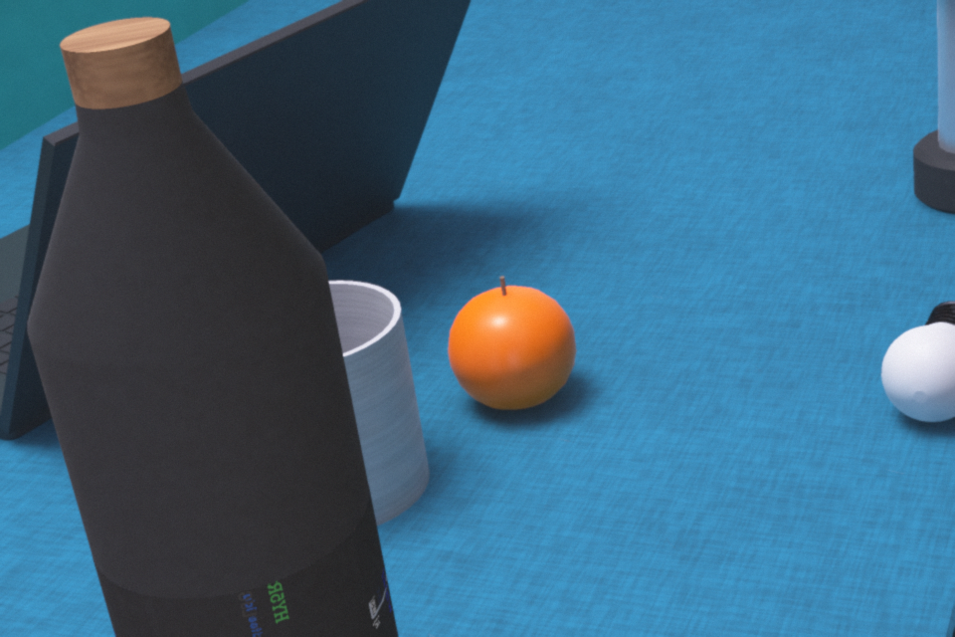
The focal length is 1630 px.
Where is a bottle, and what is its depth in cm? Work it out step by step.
Position in the image: (197, 373)
Edge pixels: (39, 371), (334, 313)
Size in pixels = √((334 − 39)² + (371 − 313)²) = 301 px
Real size ≈ 8.5 cm
Depth = focal length × real size / size in pixels = 1630 × 8.5 / 301 = 46.0 cm
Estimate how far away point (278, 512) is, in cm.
46.7
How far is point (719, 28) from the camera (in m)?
1.411
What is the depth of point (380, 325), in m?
0.810
